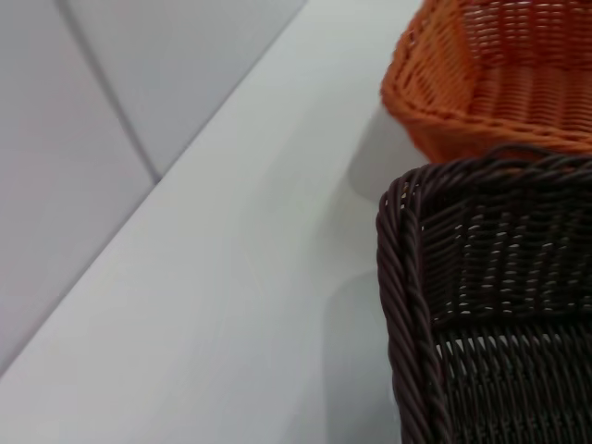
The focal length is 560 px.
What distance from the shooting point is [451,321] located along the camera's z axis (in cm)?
36.0

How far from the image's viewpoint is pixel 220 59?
0.528 m

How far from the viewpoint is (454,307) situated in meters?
0.357

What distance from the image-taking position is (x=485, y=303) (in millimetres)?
356

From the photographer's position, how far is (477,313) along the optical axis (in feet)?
1.174
